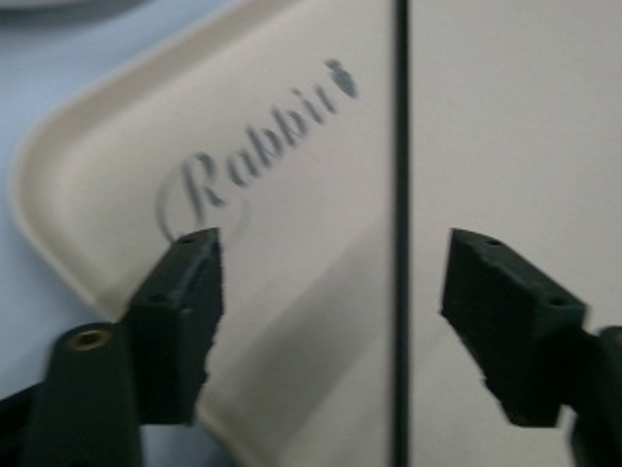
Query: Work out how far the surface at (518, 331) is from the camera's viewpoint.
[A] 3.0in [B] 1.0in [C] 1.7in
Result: A
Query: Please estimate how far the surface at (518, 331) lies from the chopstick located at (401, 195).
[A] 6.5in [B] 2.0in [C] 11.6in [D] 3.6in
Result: D
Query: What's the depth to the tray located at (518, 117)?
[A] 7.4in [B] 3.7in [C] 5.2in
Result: A
